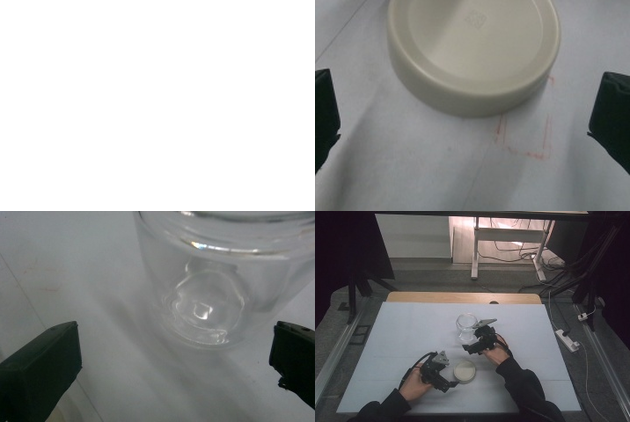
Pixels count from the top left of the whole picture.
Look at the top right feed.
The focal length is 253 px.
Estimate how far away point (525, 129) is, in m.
0.122
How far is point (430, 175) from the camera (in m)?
0.110
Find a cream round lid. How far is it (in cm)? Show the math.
Position in the image: (473, 35)
Edge pixels: (388, 40), (559, 40)
Apparent size = 559 − 388 = 171 px
True size ≈ 7.9 cm
Depth = focal length × true size / apparent size = 253 × 7.9 / 171 = 11.7 cm
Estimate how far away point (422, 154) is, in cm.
11.2
